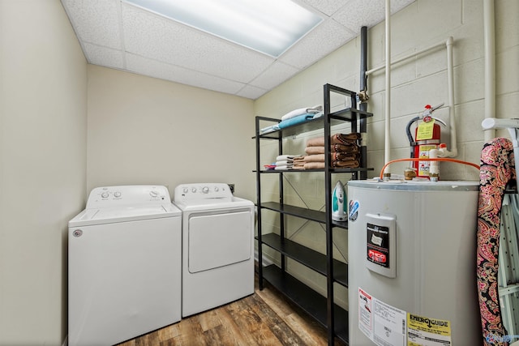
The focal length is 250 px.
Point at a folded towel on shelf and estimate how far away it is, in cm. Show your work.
Location: (332, 157)
Opposite edges: (304, 158), (358, 155)
Apparent size = √((358 - 304)² + (158 - 155)²) = 54 px
Real size ≈ 34.4 cm
Depth = focal length · real size / apparent size = 250 · 34.4 / 54 = 159.3 cm
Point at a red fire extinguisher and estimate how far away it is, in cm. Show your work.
Location: (424, 138)
Opposite edges: (418, 177), (430, 104)
Apparent size = √((430 - 418)² + (177 - 104)²) = 74 px
Real size ≈ 38.8 cm
Depth = focal length · real size / apparent size = 250 · 38.8 / 74 = 131.1 cm
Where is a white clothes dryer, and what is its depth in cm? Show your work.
Location: (214, 246)
Opposite edges: (212, 183), (216, 306)
Apparent size = √((216 - 212)² + (306 - 183)²) = 123 px
Real size ≈ 98.6 cm
Depth = focal length · real size / apparent size = 250 · 98.6 / 123 = 200.4 cm
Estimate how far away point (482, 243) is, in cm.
94.1
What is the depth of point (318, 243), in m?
2.028
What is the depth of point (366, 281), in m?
1.124
